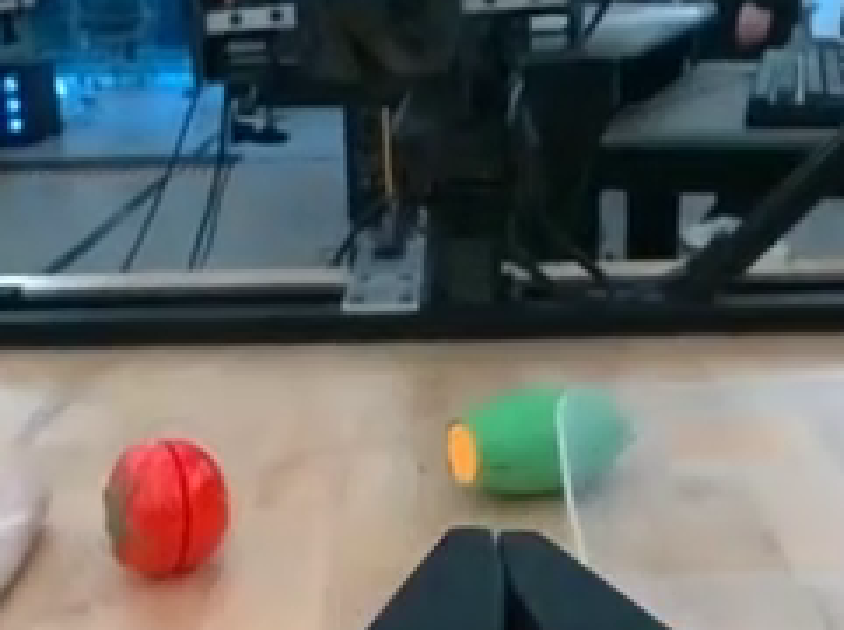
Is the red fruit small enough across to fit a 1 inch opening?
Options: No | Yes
No
